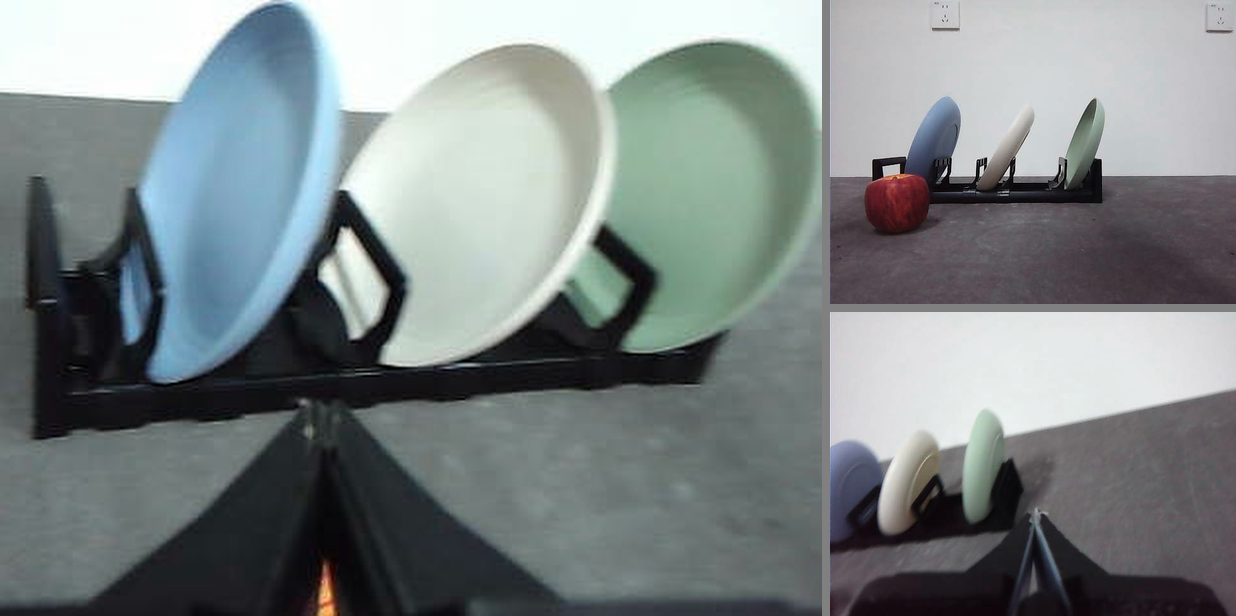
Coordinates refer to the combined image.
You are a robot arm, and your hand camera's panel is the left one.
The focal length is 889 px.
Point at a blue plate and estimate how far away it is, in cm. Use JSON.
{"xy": [244, 183], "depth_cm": 47.5}
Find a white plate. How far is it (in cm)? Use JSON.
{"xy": [495, 228], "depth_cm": 50.4}
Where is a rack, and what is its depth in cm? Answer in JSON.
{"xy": [75, 371], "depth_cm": 44.0}
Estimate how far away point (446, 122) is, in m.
0.56
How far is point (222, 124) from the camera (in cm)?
50.0
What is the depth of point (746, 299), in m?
0.49
